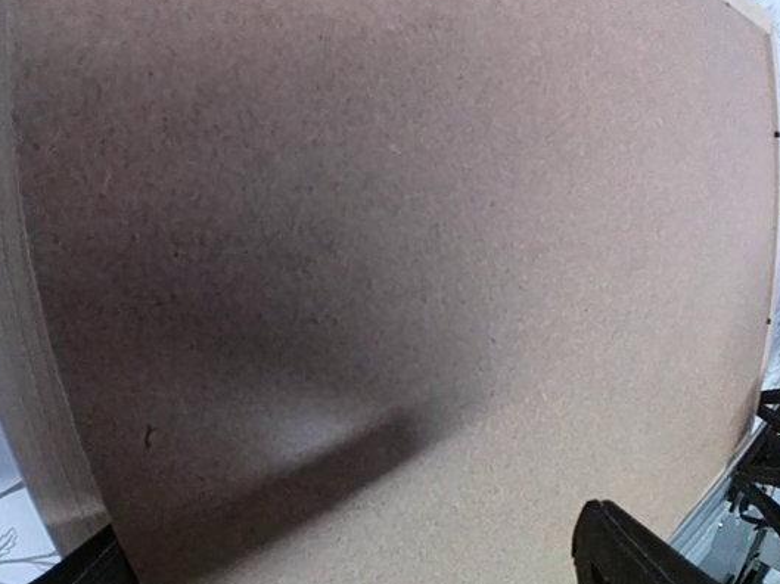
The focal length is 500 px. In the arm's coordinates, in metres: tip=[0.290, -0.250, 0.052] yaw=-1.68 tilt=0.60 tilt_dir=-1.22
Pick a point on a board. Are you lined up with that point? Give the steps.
Board: pixel (392, 199)
Going straight down, the gripper lands at: (308, 465)
Error right in the picture ≈ 0.027 m
Error up in the picture ≈ 0.064 m
Picture right, in the arm's axes = (cos(yaw), sin(yaw)) = (cos(-1.68), sin(-1.68)) = (-0.109, -0.994)
Picture up, in the arm's axes = (-sin(yaw), cos(yaw)) = (0.994, -0.109)
Move = error right × picture right + error up × picture up = 0.027 × (-0.109, -0.994) + 0.064 × (0.994, -0.109) = (0.061, -0.034) m
Goal = tip + move = (0.290, -0.250) + (0.061, -0.034) = (0.351, -0.284) m
Distance to move = √(0.061² + (-0.034)²) = 0.070 m
Lined up (within 0.02 m)? 0.070 ≥ 0.02, so no
